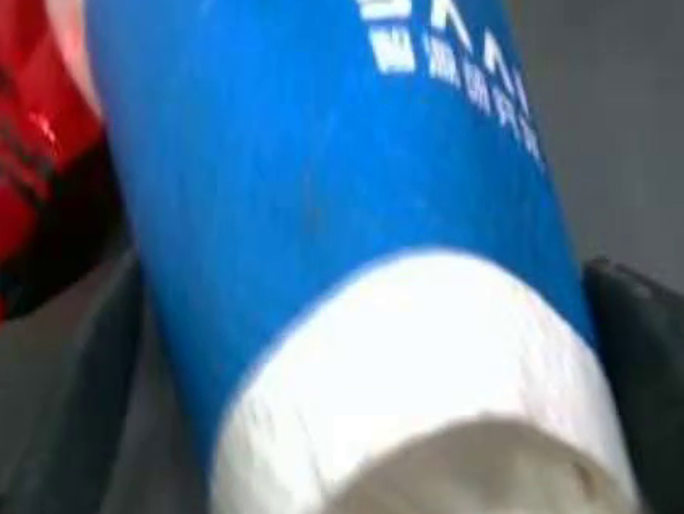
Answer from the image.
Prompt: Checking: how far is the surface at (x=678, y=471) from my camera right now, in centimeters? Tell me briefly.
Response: The surface at (x=678, y=471) appears at a camera distance of 9.8 cm.

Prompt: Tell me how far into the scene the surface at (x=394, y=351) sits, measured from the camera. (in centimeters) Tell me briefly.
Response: Along the camera's viewing axis, the surface at (x=394, y=351) is 8.2 cm out.

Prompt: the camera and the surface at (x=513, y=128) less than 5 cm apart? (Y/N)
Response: N

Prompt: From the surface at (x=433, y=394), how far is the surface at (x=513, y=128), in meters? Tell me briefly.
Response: Straight-line distance, the surface at (x=433, y=394) to the surface at (x=513, y=128): 0.041 m.

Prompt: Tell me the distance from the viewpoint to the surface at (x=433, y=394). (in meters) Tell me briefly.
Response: From where the picture was taken, the surface at (x=433, y=394) is about 0.081 m away.

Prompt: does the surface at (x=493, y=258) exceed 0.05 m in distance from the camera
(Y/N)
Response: Y

